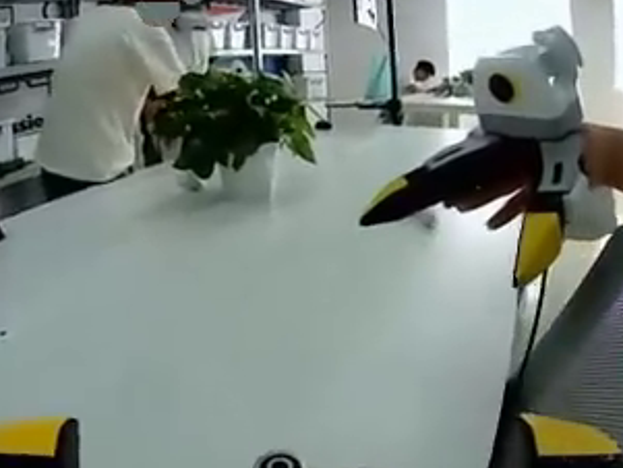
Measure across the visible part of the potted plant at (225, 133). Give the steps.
Actual span ≈ 35.6 cm
Edges: (153, 126), (312, 142)
Span in the image = sqrt((312 - 153)^2 + (142 - 126)^2) = 160 px
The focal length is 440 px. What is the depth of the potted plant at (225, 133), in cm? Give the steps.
Depth = focal length * actual span / span in the image = 440 * 35.6 / 160 = 97.9 cm
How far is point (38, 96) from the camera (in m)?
2.436
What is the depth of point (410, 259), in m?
0.663
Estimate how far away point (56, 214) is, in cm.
98.4
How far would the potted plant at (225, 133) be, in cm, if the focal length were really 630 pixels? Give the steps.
Depth = focal length * actual span / span in the image = 630 * 35.6 / 160 = 140.2 cm
